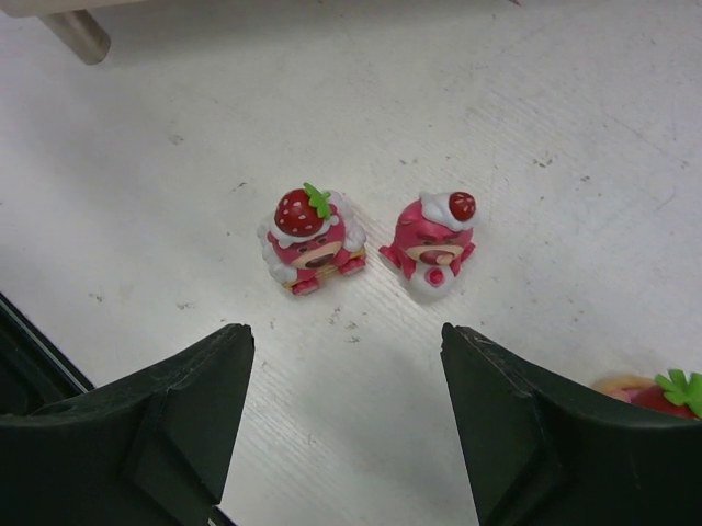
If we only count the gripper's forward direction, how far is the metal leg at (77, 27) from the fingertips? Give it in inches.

Ignoring sideways offset, the metal leg at (77, 27) is ahead of the fingertips along the tool axis by 7.5 in.

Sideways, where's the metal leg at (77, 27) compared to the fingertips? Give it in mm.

With respect to the gripper tips, the lateral displacement of the metal leg at (77, 27) is 161 mm to the left.

